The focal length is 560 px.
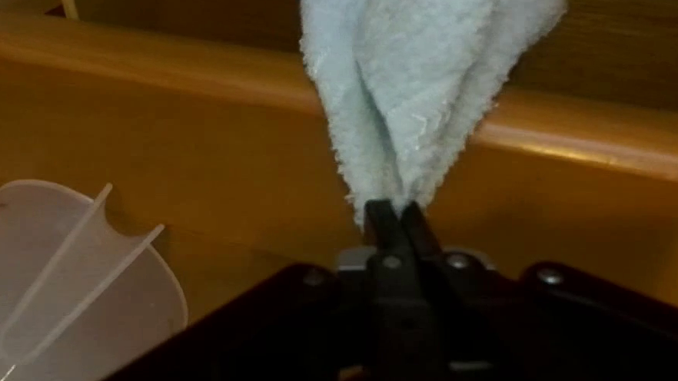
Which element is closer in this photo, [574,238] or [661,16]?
[574,238]

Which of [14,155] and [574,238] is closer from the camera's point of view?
[574,238]

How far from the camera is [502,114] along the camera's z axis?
19.0 centimetres

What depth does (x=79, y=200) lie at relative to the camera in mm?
261

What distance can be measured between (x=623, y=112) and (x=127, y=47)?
0.181 m

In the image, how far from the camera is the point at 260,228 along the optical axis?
24.8cm

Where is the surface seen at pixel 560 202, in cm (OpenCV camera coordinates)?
(7.5, 0.4, 19.9)

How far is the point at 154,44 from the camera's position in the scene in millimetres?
217

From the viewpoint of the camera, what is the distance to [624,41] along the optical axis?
15.52 inches

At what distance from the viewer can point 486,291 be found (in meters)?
0.118

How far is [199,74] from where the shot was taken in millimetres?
207

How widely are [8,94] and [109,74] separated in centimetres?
6.0

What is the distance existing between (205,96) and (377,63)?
7.5 cm

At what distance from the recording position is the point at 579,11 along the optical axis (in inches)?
15.46

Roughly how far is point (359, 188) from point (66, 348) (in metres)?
0.150

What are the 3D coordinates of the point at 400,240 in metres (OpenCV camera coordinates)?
(0.015, 0.012, 0.143)

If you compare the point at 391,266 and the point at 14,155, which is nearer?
the point at 391,266

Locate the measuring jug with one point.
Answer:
[28,316]
